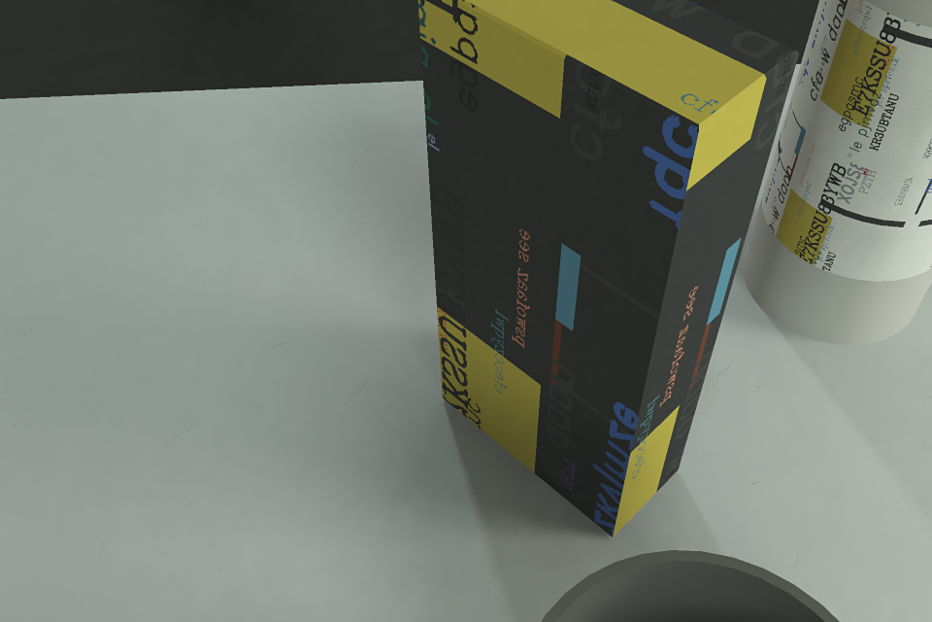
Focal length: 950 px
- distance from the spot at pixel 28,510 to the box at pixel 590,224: 24.4 centimeters
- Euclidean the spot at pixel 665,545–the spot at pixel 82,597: 20.8 centimeters
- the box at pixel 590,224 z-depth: 25.1 centimeters
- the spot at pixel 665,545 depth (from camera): 34.4 centimeters
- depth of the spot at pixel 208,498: 36.0 centimeters
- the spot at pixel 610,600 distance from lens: 26.0 centimeters
